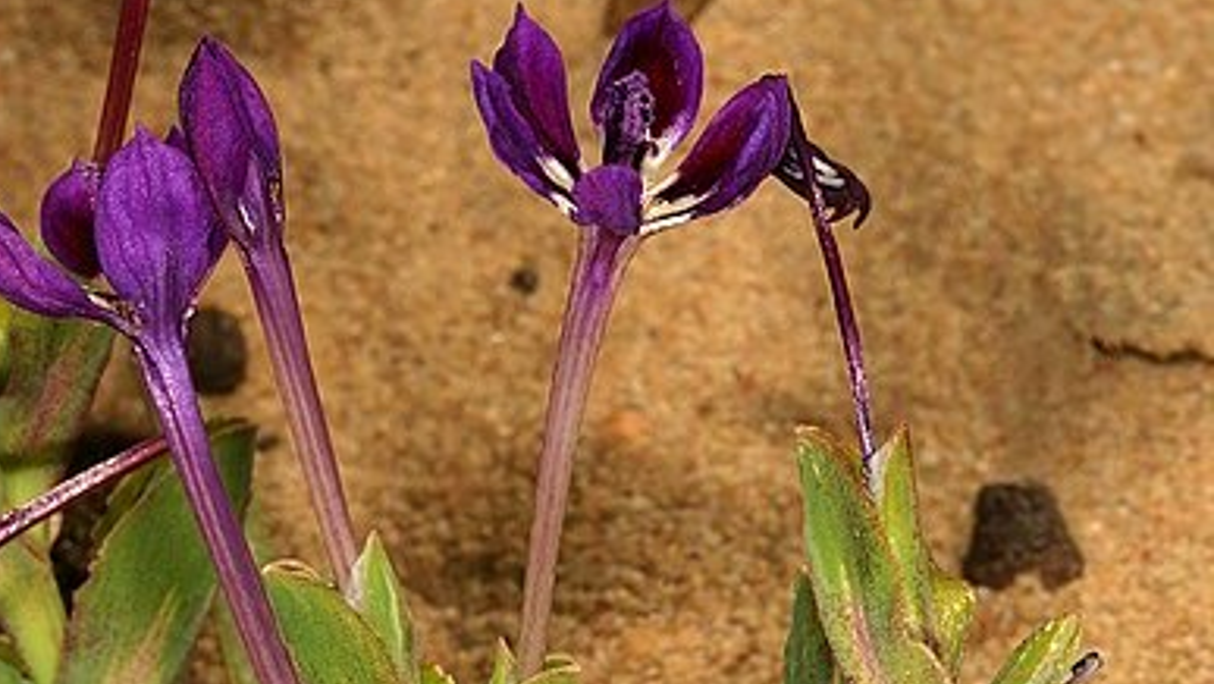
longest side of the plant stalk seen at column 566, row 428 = 0.03 m
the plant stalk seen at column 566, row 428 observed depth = 0.32 m
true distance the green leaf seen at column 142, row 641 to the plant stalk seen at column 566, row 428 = 0.06 m
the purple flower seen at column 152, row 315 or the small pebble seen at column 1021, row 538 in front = The purple flower
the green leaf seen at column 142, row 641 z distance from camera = 0.37 m
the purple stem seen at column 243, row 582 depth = 0.32 m
